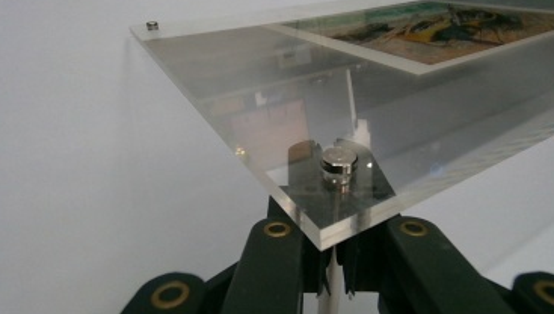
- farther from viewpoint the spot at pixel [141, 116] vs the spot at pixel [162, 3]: spot at pixel [162, 3]
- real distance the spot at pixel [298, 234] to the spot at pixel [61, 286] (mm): 106
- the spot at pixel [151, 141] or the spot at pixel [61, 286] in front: spot at pixel [61, 286]
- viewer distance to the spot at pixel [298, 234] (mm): 73
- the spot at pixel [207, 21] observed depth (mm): 270
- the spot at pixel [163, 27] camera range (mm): 259
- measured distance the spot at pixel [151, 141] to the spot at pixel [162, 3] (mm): 165
